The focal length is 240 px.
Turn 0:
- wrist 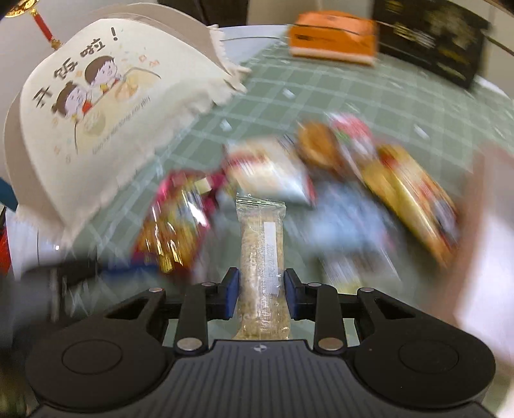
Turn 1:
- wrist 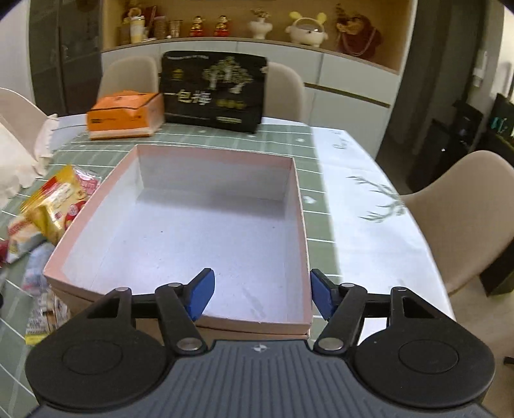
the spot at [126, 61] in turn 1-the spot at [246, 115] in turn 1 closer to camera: The spot at [246, 115] in turn 1.
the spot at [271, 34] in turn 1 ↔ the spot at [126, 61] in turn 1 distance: 83.6 centimetres.
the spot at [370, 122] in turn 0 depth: 26.0 centimetres.
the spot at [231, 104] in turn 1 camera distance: 44.6 centimetres.
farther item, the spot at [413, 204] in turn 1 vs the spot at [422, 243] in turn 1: The spot at [413, 204] in turn 1.
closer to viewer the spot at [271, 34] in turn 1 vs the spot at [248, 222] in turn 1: The spot at [248, 222] in turn 1.
